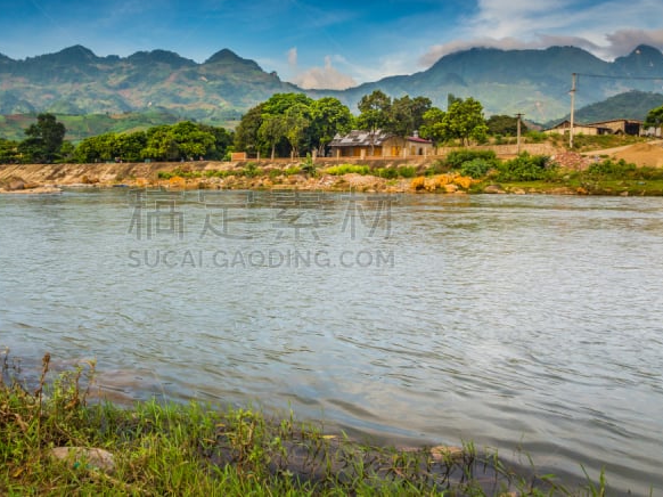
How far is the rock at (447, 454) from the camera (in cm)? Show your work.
Endpoints: (429, 452), (462, 452)
Physical size ≈ 35.3 cm
Apparent size = 462 − 429 = 33 px
Focal length ≈ 550 px
Distance from the camera = focal length × physical size / apparent size = 550 × 35.3 / 33 = 588.3 cm
